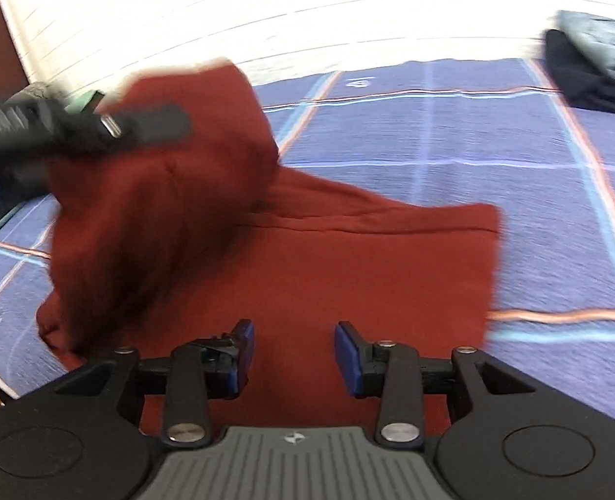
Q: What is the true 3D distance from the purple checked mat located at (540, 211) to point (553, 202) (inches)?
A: 0.7 inches
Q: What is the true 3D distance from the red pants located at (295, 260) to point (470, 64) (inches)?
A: 17.7 inches
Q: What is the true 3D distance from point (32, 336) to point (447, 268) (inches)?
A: 13.3 inches
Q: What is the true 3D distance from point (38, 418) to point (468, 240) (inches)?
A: 7.3 inches
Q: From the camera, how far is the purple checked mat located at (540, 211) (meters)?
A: 0.218 meters
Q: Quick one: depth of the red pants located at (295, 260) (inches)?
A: 7.5 inches
